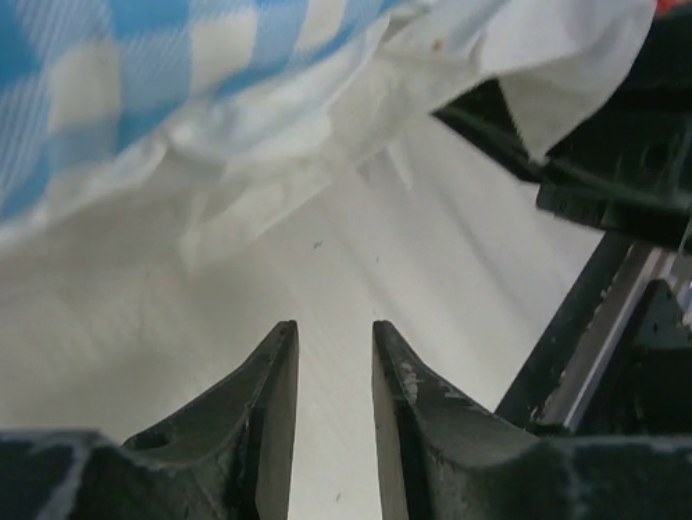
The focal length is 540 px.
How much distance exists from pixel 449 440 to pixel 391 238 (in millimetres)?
192

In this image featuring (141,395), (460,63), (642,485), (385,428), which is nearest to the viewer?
(642,485)

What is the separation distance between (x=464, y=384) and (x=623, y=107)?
163 mm

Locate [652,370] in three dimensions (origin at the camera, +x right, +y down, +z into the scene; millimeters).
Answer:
(193, 70, 340)

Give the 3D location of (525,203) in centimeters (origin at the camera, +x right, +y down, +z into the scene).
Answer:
(11.1, -3.5, 33.4)

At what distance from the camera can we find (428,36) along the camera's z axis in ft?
0.422

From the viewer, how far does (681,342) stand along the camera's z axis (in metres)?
0.391

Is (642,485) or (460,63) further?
(460,63)

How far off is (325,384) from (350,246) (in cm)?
6.2

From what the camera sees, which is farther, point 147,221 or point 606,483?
point 147,221

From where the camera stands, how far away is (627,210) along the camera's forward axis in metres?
0.174

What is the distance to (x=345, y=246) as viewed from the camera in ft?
0.797

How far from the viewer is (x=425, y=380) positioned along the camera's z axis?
0.101 m

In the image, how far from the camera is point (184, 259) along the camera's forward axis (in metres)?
0.196

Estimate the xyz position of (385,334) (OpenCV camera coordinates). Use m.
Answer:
(0.010, 0.018, 0.132)

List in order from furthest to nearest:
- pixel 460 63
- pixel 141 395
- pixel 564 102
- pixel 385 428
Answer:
pixel 141 395 → pixel 564 102 → pixel 460 63 → pixel 385 428

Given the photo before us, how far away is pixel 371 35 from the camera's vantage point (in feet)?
0.392

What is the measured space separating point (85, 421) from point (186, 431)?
110 mm

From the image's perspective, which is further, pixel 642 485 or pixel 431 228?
pixel 431 228

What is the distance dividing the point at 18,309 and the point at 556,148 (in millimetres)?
170

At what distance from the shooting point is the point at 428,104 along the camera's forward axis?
14.3 centimetres

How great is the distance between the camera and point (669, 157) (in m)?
0.131

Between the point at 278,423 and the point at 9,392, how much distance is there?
10.4cm
